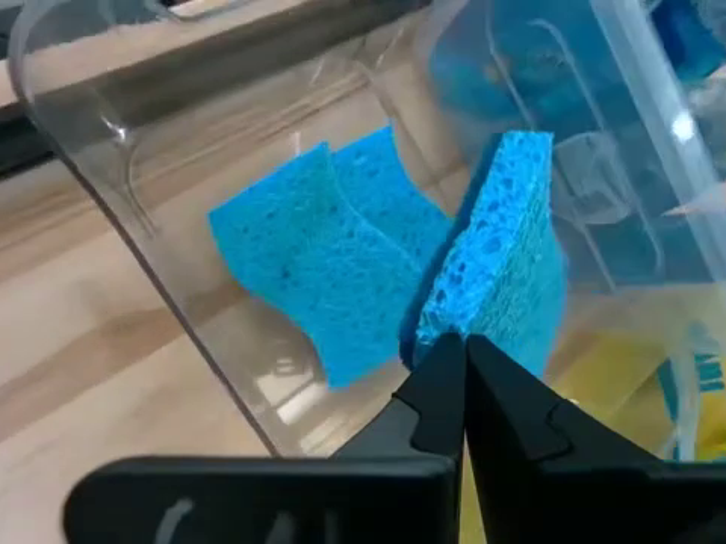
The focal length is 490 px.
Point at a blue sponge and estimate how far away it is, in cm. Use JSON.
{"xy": [316, 257], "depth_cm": 22.9}
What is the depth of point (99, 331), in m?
0.220
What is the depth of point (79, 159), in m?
0.220
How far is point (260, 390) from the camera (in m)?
0.247
